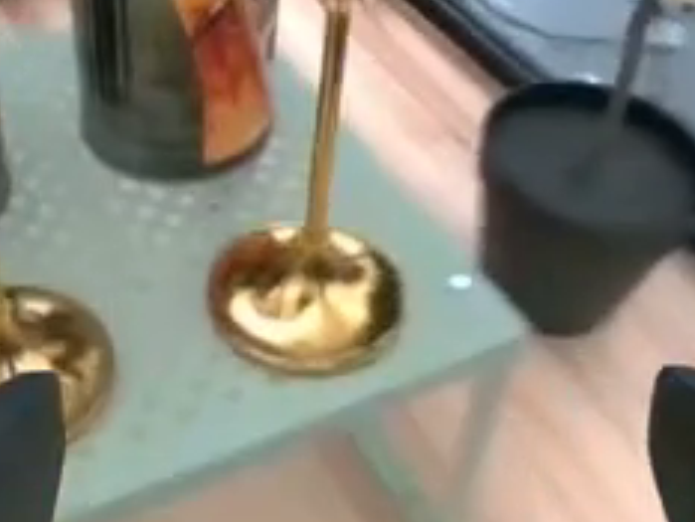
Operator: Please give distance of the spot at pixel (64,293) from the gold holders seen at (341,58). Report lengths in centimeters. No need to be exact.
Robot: 13 centimeters
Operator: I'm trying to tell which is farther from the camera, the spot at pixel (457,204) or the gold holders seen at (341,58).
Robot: the spot at pixel (457,204)
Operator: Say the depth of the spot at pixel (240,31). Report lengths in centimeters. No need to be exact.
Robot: 31 centimeters
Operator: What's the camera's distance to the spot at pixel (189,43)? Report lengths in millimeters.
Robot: 317 millimeters
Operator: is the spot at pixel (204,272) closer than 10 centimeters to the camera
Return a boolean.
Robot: false
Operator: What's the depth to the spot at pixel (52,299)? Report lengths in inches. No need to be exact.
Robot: 12 inches
